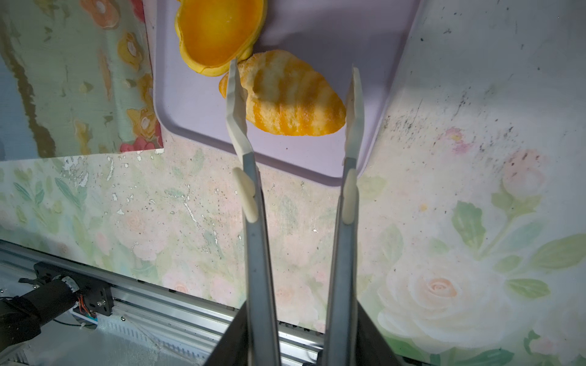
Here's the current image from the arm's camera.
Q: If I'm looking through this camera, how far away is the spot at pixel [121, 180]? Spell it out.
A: Thirty-three centimetres
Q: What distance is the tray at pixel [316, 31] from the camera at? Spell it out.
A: Twenty-one centimetres
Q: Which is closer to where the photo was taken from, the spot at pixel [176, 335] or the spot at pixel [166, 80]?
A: The spot at pixel [166, 80]
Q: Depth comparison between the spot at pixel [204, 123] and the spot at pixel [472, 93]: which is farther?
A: The spot at pixel [204, 123]
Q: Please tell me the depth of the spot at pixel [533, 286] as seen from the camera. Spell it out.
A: Twenty-two centimetres
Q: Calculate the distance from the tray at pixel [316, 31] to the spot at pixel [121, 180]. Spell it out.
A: Thirty-five centimetres
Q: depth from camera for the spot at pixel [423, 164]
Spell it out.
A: Twenty-one centimetres
